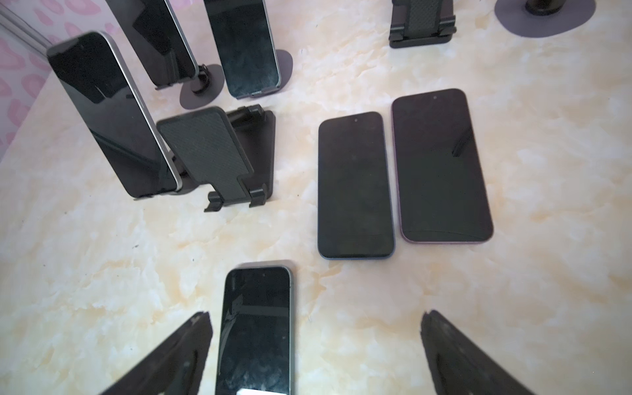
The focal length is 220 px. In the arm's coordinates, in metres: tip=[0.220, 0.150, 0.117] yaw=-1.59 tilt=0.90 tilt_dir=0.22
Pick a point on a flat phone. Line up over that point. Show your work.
Flat phone: pixel (256, 325)
Where the gripper would land: (348, 309)
Offset right in the image ≈ -0.084 m
Offset up in the image ≈ -0.013 m
Image right, in the arm's axes = (cos(yaw), sin(yaw)) = (cos(-1.59), sin(-1.59)) = (-0.019, -1.000)
Image up, in the arm's axes = (-sin(yaw), cos(yaw)) = (1.000, -0.019)
Move = offset right × image right + offset up × image up = -0.084 × (-0.019, -1.000) + (-0.013) × (1.000, -0.019) = (-0.011, 0.084) m
New position = tip + move = (0.220, 0.150) + (-0.011, 0.084) = (0.209, 0.234) m
Length of the move = √((-0.011)² + 0.084²) = 0.085 m
Lined up before moving (within 0.02 m)? 0.085 ≥ 0.02, so no
